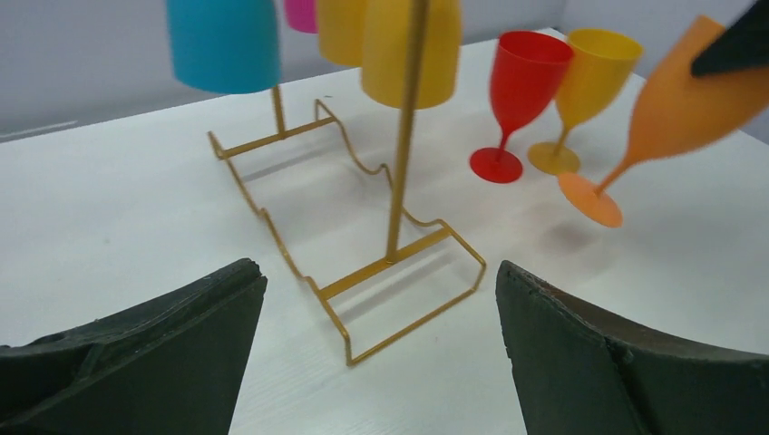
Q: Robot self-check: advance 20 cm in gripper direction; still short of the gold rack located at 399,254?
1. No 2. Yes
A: 1
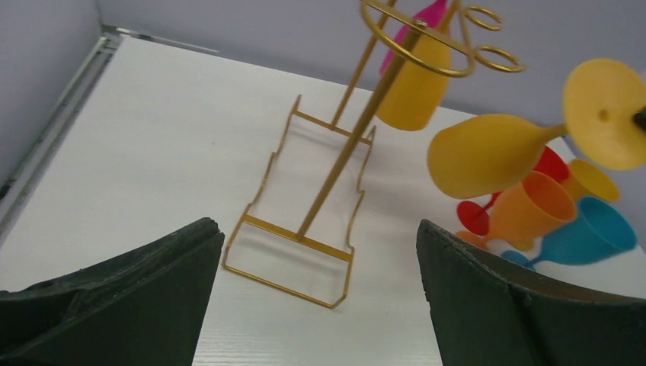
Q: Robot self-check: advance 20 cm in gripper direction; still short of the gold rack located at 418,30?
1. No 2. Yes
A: 1
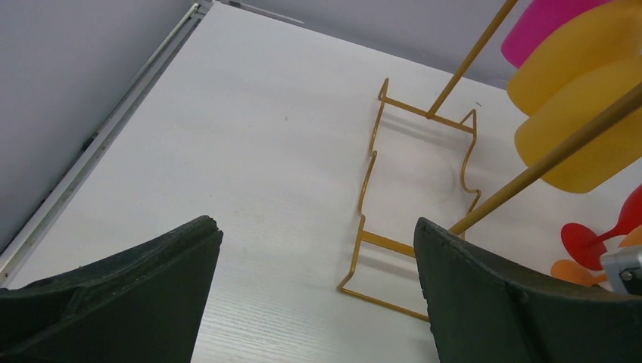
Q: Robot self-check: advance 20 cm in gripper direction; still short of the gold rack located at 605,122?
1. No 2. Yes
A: 1
